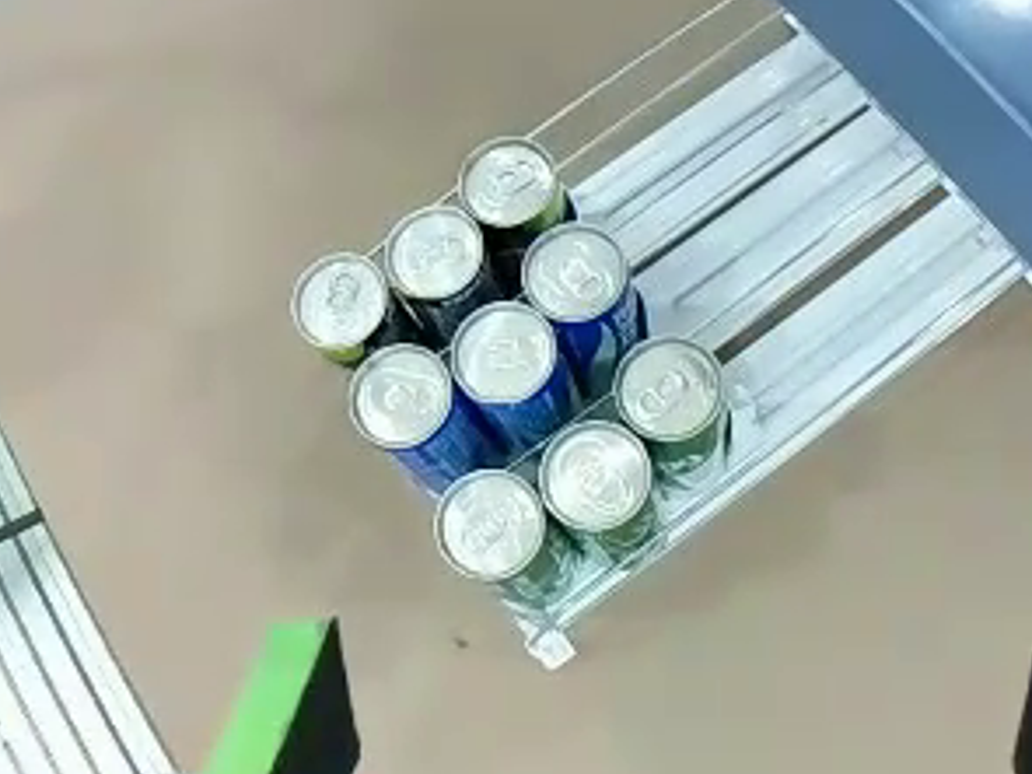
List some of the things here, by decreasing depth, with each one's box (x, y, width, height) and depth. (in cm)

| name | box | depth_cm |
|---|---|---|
| soda can | [458, 137, 119, 143] | 64.5 |
| soda can | [385, 207, 112, 140] | 63.2 |
| soda can | [290, 252, 119, 116] | 62.8 |
| soda can | [521, 224, 126, 172] | 61.0 |
| soda can | [451, 301, 123, 154] | 59.5 |
| soda can | [350, 343, 147, 151] | 59.0 |
| soda can | [616, 340, 115, 143] | 58.5 |
| soda can | [539, 420, 119, 144] | 57.2 |
| soda can | [434, 469, 147, 144] | 56.7 |

